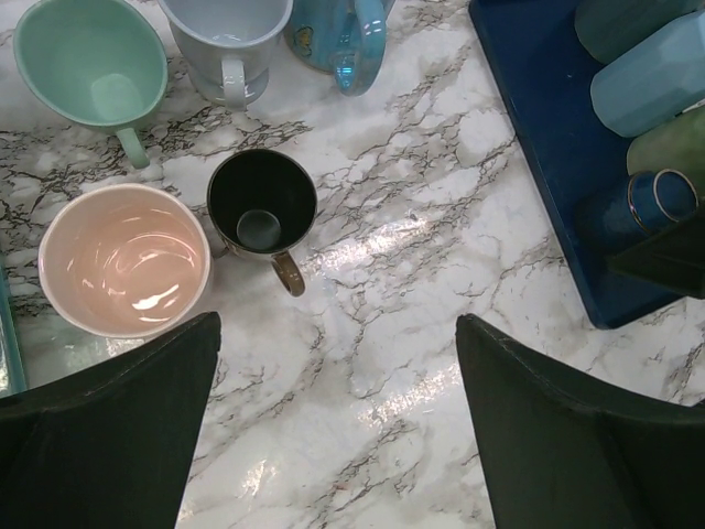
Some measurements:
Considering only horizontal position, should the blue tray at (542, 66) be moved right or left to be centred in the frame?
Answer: Left
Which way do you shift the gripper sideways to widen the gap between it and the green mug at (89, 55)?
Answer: Right
